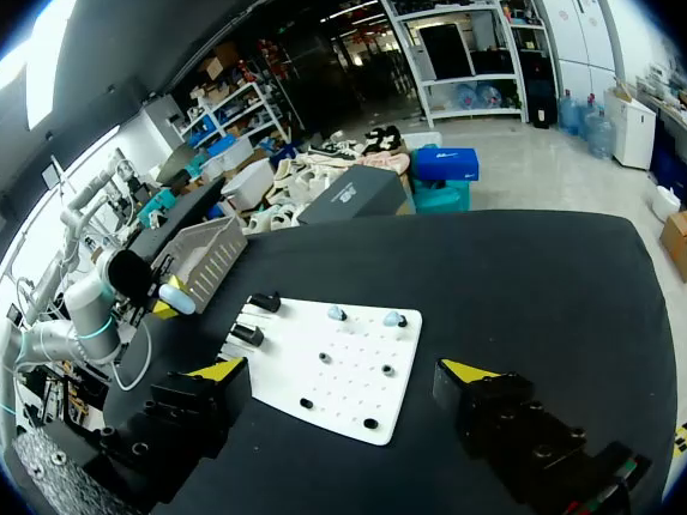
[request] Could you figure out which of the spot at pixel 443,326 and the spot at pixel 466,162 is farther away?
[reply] the spot at pixel 466,162
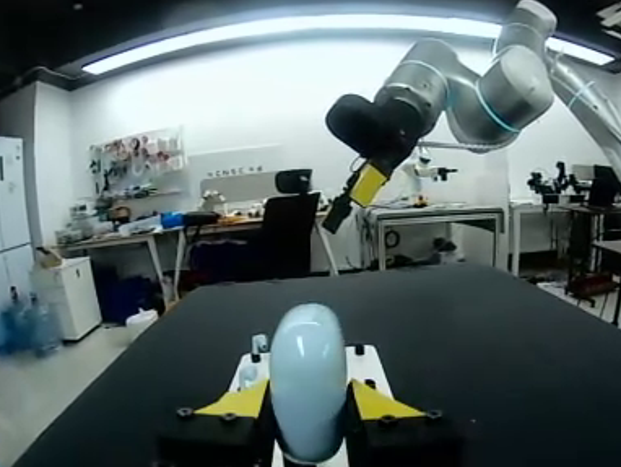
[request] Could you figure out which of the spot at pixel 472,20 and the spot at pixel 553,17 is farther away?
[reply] the spot at pixel 472,20
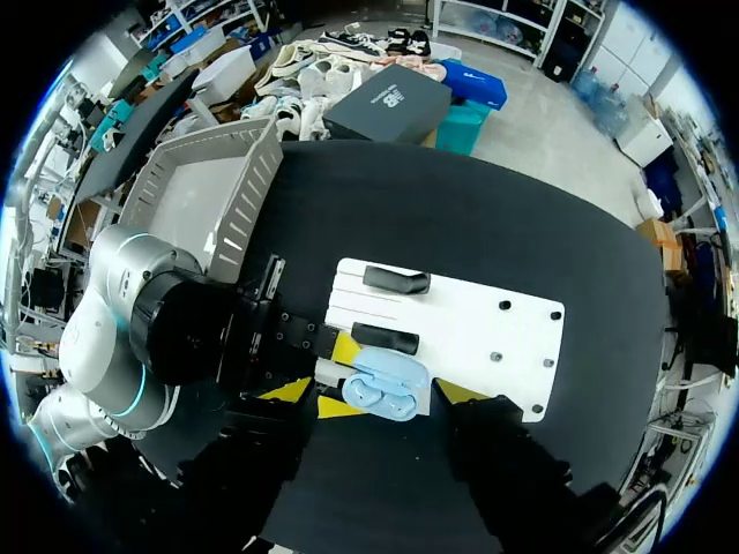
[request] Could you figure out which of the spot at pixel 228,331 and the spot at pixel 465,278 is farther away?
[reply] the spot at pixel 465,278
